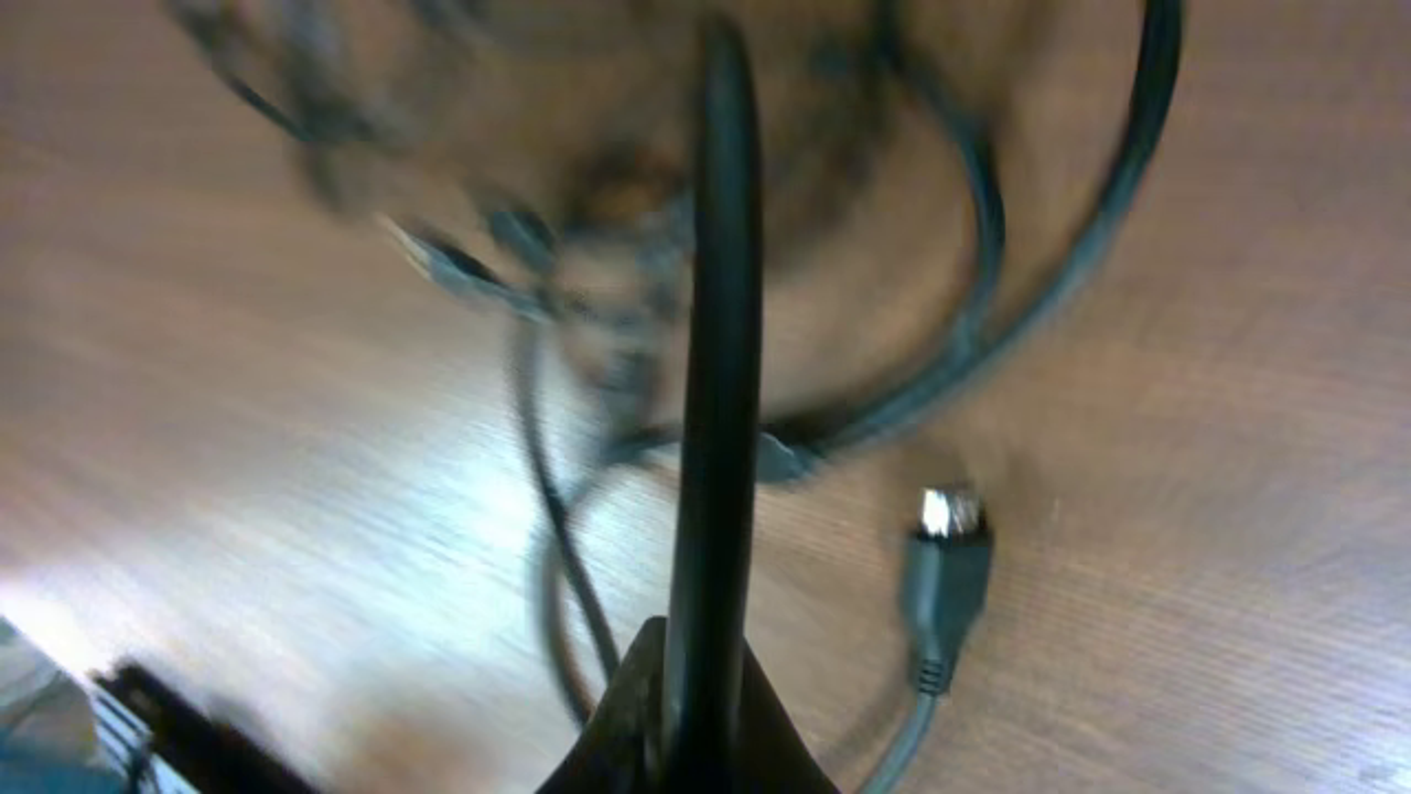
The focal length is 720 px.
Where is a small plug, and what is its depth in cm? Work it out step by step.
Location: (953, 541)
Endpoints: (901, 585), (984, 596)
Size in pixels = √((984 - 901)² + (596 - 585)²) = 84 px
True size ≈ 1.9 cm
Depth = focal length × true size / size in pixels = 720 × 1.9 / 84 = 16.3 cm
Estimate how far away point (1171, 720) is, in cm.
15.5
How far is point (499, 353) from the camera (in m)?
0.24
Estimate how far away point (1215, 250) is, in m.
0.14
